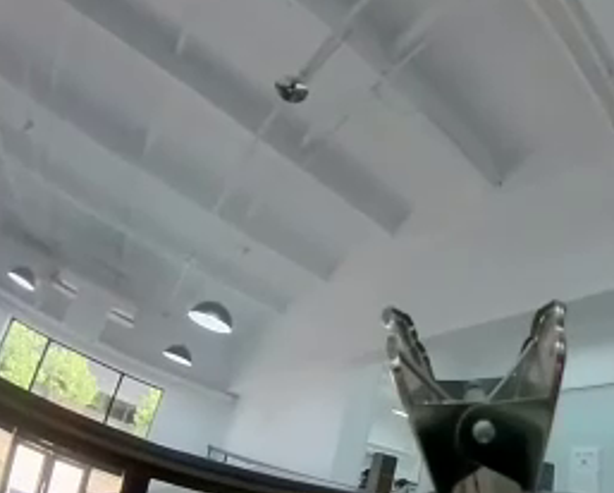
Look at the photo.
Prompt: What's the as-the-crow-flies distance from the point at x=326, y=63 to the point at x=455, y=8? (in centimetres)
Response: Looks like 120.7 centimetres.

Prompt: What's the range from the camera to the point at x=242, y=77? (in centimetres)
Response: I'd say 365.7 centimetres.

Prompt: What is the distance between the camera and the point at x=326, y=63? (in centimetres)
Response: Maybe 317.2 centimetres.

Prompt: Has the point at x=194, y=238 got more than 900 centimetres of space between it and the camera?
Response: no

